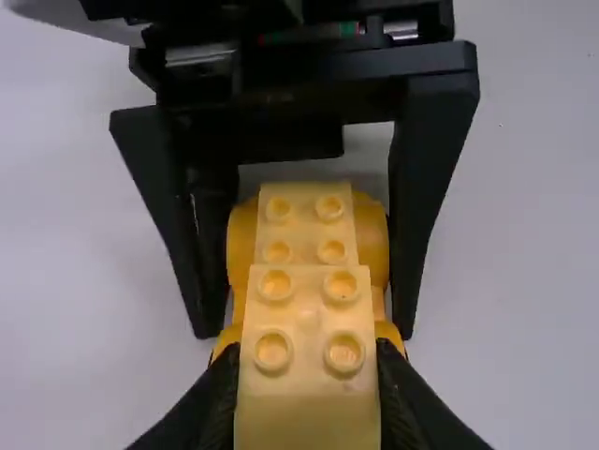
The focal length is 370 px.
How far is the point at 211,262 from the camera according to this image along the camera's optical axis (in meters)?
0.133

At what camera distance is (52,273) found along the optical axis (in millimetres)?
157

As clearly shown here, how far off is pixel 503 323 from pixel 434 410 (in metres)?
0.096

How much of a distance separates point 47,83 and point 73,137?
0.058 meters

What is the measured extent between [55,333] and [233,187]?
91 millimetres

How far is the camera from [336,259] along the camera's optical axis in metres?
0.109

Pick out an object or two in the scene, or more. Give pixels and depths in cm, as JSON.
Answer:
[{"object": "pale yellow studded block", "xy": [307, 314], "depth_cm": 9.1}]

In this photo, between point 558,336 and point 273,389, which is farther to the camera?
point 558,336

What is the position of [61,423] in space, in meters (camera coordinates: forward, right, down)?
(0.126, -0.086, 0.068)

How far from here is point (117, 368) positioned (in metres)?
0.135

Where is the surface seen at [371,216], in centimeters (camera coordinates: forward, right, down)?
(12.6, 2.2, -0.4)

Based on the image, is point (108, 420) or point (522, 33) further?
point (522, 33)

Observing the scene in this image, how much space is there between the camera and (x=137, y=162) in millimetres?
114

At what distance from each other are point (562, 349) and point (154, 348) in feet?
0.501

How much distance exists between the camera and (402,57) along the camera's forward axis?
101 millimetres

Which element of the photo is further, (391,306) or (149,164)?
(391,306)

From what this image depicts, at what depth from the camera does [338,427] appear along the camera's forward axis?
0.081 m

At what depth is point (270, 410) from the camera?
0.081 metres
